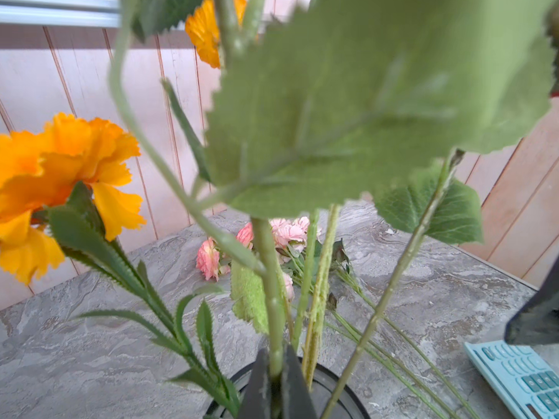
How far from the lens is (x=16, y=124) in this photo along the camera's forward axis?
329mm

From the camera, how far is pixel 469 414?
336mm

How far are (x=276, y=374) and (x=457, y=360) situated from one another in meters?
0.443

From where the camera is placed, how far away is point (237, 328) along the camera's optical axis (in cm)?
40.2

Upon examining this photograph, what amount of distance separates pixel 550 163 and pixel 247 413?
71.1cm

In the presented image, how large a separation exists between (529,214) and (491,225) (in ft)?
0.226

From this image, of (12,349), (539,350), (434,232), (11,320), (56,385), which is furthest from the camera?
(539,350)

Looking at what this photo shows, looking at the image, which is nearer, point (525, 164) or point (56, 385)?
point (56, 385)

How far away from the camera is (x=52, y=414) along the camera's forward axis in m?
0.301

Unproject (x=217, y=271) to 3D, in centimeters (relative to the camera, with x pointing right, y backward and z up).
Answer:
(-10.5, -43.5, -10.0)

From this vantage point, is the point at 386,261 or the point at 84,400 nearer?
the point at 84,400

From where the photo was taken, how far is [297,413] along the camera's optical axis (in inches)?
2.47

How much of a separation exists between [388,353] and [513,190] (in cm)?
44.8

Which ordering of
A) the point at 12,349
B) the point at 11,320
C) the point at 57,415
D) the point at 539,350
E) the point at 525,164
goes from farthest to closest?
the point at 525,164
the point at 539,350
the point at 11,320
the point at 12,349
the point at 57,415

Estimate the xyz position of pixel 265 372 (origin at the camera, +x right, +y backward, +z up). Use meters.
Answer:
(-0.004, -0.078, -0.046)

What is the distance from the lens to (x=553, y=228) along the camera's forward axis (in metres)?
0.535

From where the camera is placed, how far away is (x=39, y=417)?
0.980ft

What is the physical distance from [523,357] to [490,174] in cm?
35.5

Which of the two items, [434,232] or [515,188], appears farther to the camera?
[515,188]

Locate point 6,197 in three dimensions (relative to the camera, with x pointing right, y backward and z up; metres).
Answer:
(-0.086, -0.079, 0.003)

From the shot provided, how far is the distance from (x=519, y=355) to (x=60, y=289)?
73.7 cm

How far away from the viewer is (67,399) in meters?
0.314

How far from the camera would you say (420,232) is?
0.145 metres
